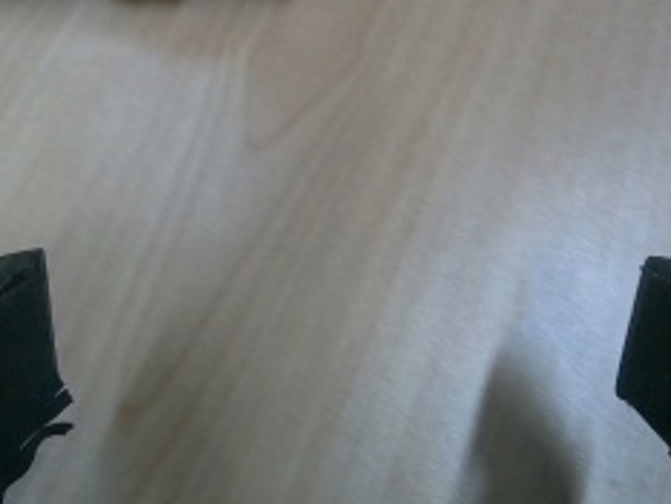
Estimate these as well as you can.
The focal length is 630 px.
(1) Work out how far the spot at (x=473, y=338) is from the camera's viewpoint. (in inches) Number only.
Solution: 4.7
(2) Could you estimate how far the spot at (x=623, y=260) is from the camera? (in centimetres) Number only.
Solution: 12.8
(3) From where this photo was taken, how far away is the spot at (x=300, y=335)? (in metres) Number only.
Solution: 0.117
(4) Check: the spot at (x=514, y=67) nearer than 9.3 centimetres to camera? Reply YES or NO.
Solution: NO.
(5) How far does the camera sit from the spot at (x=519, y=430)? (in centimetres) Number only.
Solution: 11.4
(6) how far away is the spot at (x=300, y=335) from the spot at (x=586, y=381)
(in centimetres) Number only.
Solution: 5.3
